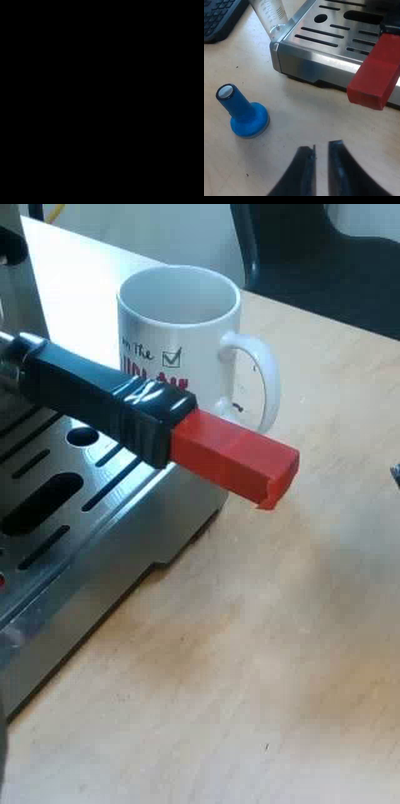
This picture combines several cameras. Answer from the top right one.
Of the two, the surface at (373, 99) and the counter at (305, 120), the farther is the counter at (305, 120).
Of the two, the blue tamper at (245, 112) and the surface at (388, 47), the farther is the blue tamper at (245, 112).
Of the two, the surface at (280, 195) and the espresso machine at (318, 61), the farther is the espresso machine at (318, 61).
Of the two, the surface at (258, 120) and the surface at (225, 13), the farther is the surface at (225, 13).
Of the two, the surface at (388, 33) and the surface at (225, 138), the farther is the surface at (225, 138).
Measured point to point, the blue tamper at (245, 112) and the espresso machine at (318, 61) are 10.9 cm apart.
